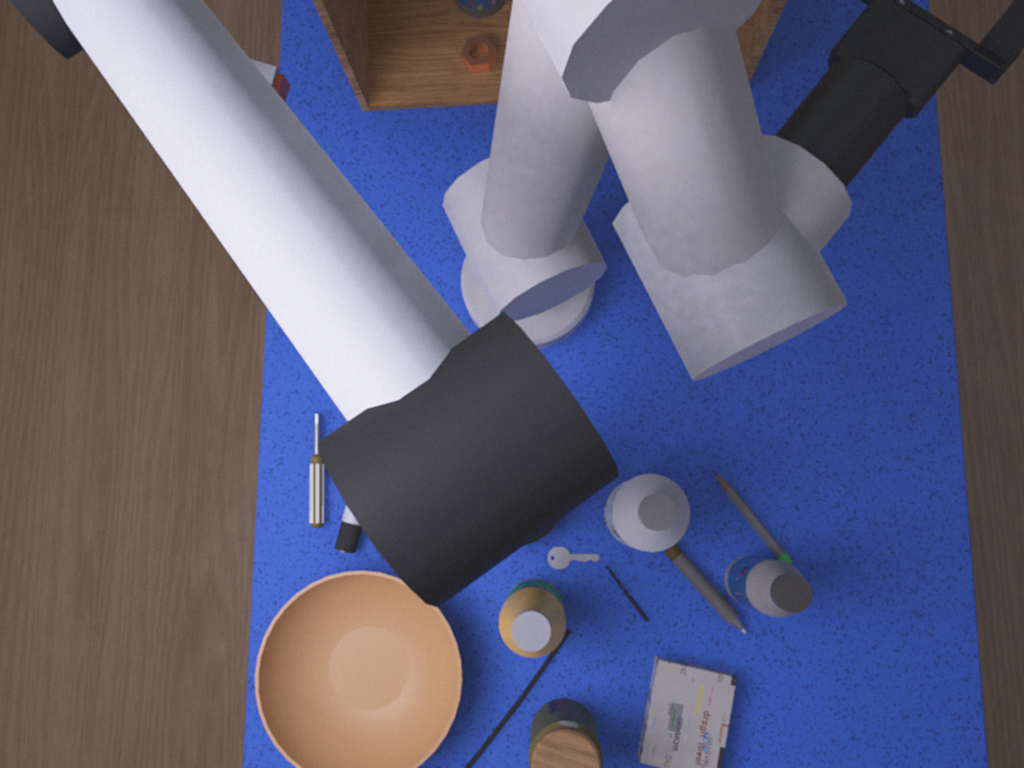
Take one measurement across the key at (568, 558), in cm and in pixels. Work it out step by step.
Actual size ~ 4.9 cm
Opposite edges: (548, 558), (598, 558)
Apparent size = 598 - 548 = 50 px
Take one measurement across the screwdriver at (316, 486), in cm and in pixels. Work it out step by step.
Actual size ~ 11.2 cm
Opposite edges: (316, 414), (316, 527)
Apparent size = 527 - 414 = 113 px
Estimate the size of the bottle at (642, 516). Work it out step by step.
Actual size ~ 6.9 cm
Opposite edges: (611, 532), (684, 496)
Apparent size = sqrt((684 - 611)**2 + (532 - 496)**2) = 81 px
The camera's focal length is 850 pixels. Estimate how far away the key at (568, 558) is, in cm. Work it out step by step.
Distance from the camera = focal length * actual size / apparent size = 850 * 4.9 / 50 = 83.3 cm
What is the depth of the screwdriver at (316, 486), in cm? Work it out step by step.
Distance from the camera = focal length * actual size / apparent size = 850 * 11.2 / 113 = 84.2 cm
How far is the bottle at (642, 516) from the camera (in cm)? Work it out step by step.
Distance from the camera = focal length * actual size / apparent size = 850 * 6.9 / 81 = 72.4 cm
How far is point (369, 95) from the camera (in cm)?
90.7
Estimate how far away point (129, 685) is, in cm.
144.1
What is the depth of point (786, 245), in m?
0.480
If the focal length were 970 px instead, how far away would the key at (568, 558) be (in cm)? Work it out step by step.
Distance from the camera = focal length * actual size / apparent size = 970 * 4.9 / 50 = 95.1 cm
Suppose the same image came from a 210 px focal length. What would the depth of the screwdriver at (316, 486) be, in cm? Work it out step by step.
Distance from the camera = focal length * actual size / apparent size = 210 * 11.2 / 113 = 20.8 cm
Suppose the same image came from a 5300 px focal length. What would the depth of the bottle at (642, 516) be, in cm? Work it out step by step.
Distance from the camera = focal length * actual size / apparent size = 5300 * 6.9 / 81 = 451.5 cm
